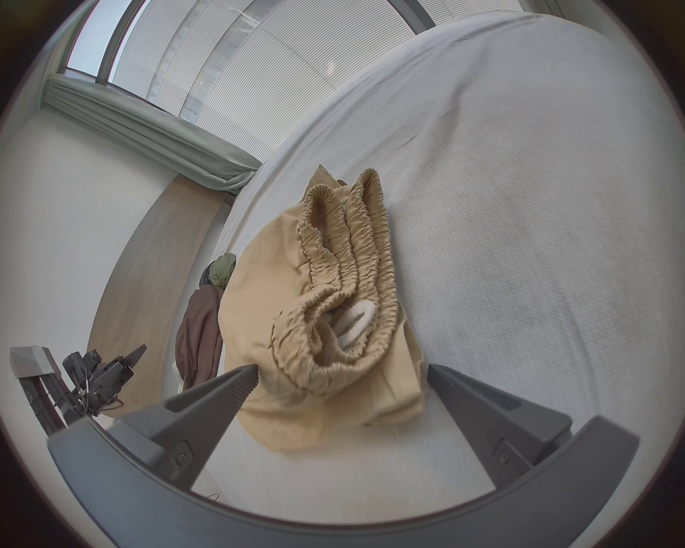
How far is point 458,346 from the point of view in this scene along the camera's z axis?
0.258ft

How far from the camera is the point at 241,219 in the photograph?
558mm

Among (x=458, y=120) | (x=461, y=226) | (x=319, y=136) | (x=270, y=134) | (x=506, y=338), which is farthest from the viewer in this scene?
(x=270, y=134)

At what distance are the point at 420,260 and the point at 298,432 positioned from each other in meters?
0.142

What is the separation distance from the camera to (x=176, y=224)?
2.734 feet

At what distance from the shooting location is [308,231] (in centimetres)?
12.9

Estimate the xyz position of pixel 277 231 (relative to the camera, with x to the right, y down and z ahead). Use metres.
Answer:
(-0.071, -0.046, 0.193)

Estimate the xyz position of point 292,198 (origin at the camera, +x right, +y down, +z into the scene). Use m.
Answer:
(-0.089, -0.138, 0.316)

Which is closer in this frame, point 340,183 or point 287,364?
point 287,364

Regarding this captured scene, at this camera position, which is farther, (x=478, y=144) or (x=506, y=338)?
(x=478, y=144)

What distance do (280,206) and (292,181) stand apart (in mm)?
66

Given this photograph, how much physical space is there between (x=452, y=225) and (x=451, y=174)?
0.148ft

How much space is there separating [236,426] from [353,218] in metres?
0.302

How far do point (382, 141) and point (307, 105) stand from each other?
3.681ft

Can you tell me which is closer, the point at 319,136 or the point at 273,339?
the point at 273,339

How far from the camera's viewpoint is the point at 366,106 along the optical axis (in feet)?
0.909

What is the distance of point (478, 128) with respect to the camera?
0.103 m

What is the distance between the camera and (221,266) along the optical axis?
0.434m

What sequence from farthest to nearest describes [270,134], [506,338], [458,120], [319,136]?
[270,134], [319,136], [458,120], [506,338]

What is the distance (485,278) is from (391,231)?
0.074 m

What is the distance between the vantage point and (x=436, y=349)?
3.39 inches

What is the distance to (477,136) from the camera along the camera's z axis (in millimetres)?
103

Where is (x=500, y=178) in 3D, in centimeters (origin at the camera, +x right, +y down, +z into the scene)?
(10.0, -6.1, 8.6)
